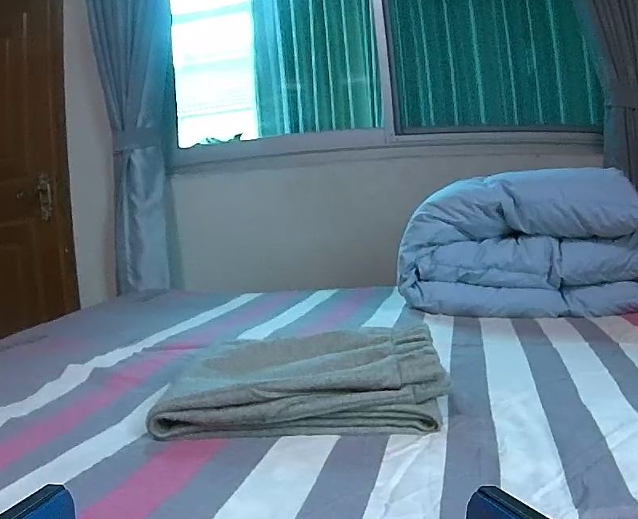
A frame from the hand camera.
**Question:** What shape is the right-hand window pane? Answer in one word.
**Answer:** Rectangular

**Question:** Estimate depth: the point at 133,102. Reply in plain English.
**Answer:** Maybe 1.95 m.

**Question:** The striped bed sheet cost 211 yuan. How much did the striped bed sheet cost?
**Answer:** 211 yuan

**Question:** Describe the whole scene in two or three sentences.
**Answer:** This is a bedroom with a bed covered by a striped sheet, on which a folded greyish piece of fabric and a folded quilt are lying. Behind the bed is a window with curtains on both sides, and a brown wooden door is on the left. Two dark blue tips, probably the gripper's, show at the bottom edge.

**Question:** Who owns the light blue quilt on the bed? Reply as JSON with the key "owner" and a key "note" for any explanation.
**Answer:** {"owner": null, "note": "The photo doesn't show who owns the quilt, so I can't tell."}

